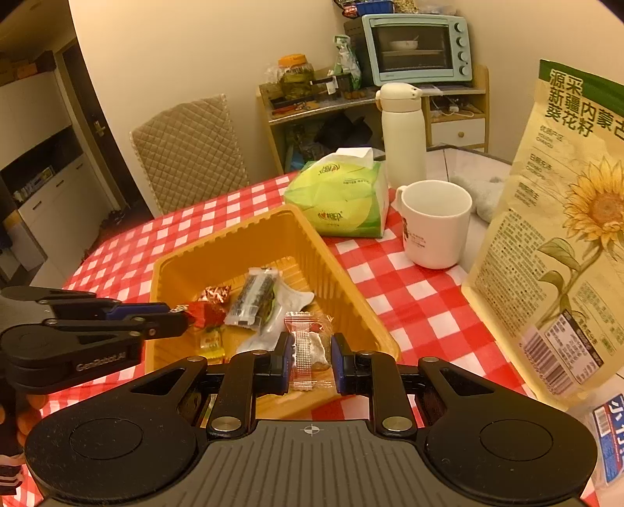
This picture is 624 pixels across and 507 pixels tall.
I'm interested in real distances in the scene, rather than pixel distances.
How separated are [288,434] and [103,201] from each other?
3.459m

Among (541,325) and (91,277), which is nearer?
(541,325)

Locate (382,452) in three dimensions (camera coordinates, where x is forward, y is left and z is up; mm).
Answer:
(48, -14, -36)

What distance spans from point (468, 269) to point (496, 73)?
3.339ft

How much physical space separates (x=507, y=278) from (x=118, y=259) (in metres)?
0.686

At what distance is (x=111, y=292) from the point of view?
45.5 cm

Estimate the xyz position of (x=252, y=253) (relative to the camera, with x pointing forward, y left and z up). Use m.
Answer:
(0.399, 0.083, 0.023)

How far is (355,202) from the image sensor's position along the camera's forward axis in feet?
1.200

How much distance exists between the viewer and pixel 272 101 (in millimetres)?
1063

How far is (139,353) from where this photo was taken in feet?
0.473

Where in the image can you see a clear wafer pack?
[306,351]

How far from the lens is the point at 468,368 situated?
23.9cm

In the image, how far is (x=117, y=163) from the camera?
99.52 inches

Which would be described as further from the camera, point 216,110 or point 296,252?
point 216,110

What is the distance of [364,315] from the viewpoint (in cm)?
23.4

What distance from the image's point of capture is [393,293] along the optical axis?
32.6 cm

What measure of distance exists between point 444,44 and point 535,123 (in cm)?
104.7

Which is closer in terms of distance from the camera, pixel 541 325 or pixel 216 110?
pixel 541 325
